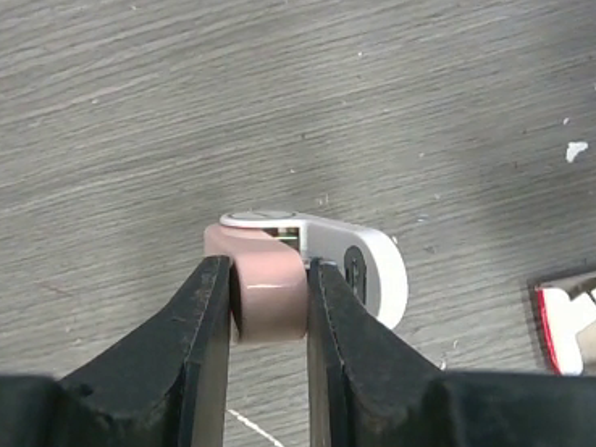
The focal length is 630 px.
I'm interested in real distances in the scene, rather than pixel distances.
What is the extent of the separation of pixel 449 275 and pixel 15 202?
185 millimetres

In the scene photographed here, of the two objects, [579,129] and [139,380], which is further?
[579,129]

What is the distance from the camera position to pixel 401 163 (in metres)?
0.263

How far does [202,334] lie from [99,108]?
0.189m

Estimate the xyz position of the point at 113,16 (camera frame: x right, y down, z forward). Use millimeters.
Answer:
(-78, -87, 260)

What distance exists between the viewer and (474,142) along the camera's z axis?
0.263 m

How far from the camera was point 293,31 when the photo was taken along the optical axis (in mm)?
261

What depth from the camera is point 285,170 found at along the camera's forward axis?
0.863 ft

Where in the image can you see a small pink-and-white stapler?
(359, 271)

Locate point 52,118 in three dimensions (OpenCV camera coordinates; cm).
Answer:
(-10.4, -4.4, 26.2)

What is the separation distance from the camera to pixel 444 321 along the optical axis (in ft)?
0.872

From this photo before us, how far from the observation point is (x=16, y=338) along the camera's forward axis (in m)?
0.265

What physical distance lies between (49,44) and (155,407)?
9.30 inches

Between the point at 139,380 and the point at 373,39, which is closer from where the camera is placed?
the point at 139,380

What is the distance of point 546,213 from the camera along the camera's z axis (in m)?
0.264

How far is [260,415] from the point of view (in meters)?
0.266
